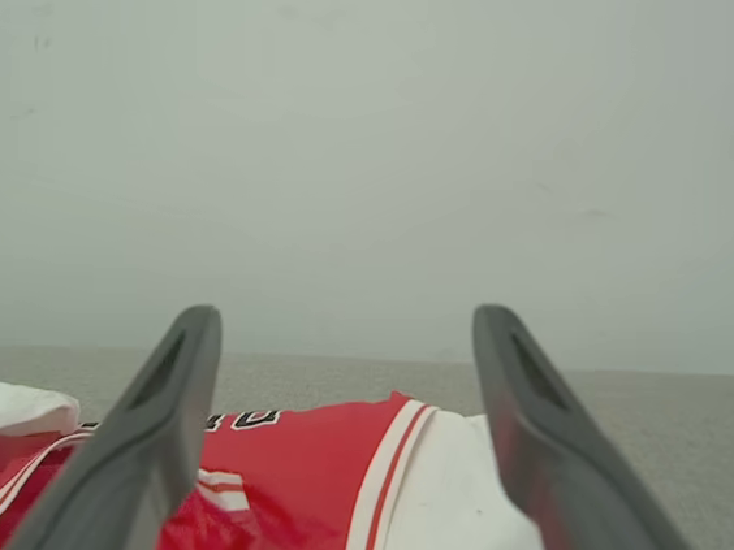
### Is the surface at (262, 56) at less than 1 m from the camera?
yes

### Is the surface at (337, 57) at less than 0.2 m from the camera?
no

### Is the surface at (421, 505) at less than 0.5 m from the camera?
yes

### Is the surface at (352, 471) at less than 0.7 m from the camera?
yes

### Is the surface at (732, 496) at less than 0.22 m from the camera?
no

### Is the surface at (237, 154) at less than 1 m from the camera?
yes

